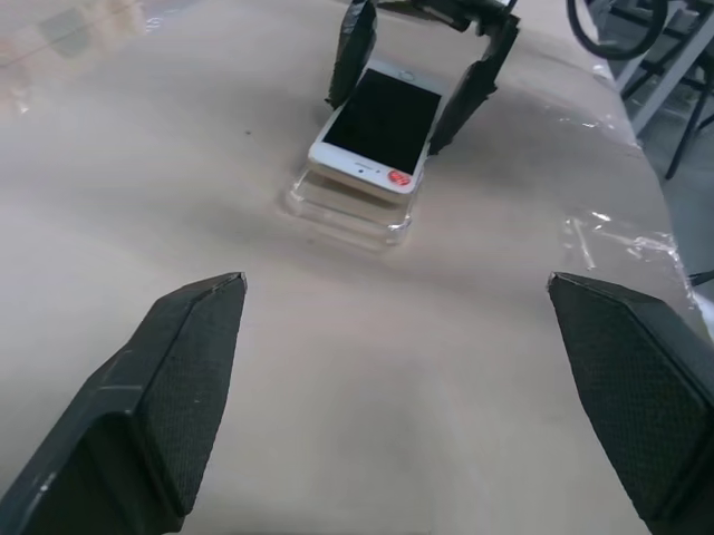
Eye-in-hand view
From the viewpoint of this shot, is the point at x=341, y=74 under 100 mm away? Return JSON.
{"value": false}
How far is the point at x=389, y=130 from where the picture was taken, in mm? Return JSON.
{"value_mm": 234}
Can you tell how far the point at x=465, y=79 is from the camera, in mm? Return JSON.
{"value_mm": 225}
Is the point at x=402, y=460 less than 200 mm out from the lens? Return JSON.
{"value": true}
